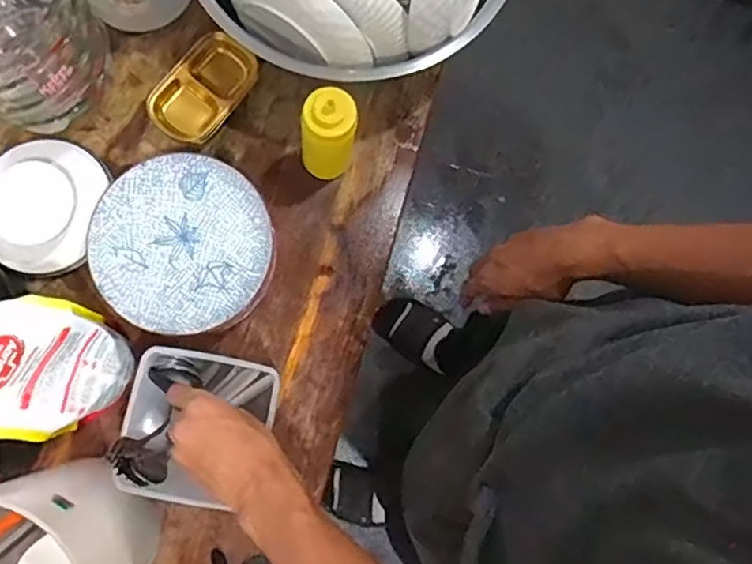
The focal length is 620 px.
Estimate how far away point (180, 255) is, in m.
0.683
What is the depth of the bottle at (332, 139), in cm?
70.5
